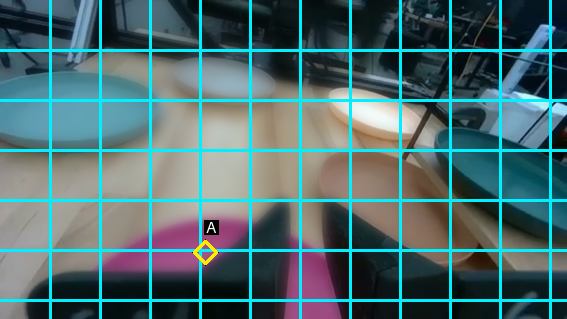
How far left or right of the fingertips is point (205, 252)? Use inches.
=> 3.0 left
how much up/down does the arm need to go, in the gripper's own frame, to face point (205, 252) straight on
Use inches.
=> 3.9 down
